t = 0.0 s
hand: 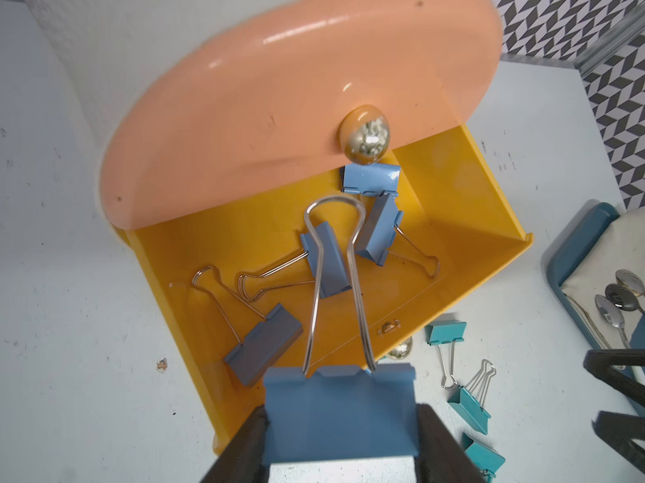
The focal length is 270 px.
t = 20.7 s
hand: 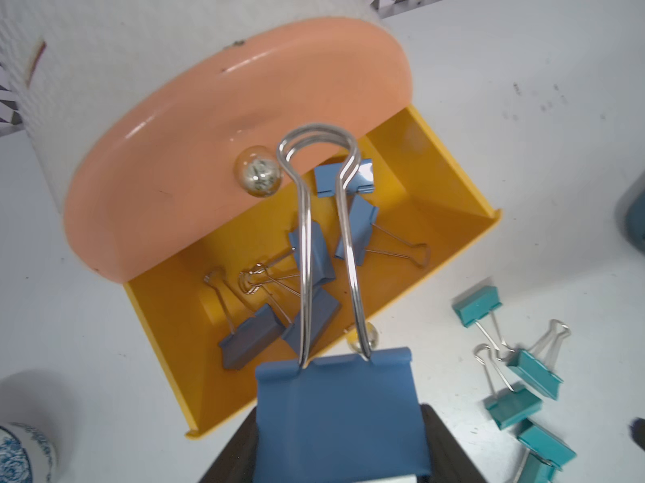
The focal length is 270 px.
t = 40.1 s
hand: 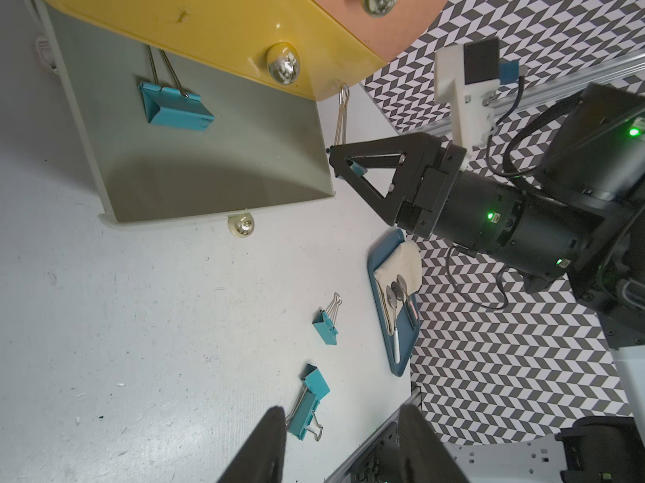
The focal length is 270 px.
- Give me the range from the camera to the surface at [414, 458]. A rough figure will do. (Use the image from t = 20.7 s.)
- 61 millimetres.
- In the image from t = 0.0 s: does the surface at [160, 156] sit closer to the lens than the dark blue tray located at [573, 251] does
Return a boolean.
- True
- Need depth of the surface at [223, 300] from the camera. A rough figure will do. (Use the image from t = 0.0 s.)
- 204 millimetres.
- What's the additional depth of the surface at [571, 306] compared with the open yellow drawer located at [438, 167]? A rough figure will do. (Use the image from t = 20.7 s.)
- 111 millimetres.
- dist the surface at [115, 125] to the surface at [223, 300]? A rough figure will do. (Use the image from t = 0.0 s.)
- 142 millimetres.
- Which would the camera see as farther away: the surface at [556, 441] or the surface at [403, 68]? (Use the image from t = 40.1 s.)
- The surface at [403, 68].
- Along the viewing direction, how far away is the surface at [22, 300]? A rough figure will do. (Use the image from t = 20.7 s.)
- 355 millimetres.
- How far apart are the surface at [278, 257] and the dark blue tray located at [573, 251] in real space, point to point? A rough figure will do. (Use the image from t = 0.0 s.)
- 483 millimetres.
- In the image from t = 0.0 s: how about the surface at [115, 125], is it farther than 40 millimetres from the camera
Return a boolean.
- True
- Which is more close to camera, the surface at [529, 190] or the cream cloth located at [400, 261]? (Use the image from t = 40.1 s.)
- The surface at [529, 190].
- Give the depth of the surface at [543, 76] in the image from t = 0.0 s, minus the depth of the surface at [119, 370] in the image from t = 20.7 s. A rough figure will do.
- 203 millimetres.
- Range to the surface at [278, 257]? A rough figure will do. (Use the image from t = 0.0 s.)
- 222 millimetres.
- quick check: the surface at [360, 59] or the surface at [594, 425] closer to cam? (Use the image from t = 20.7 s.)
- The surface at [360, 59].
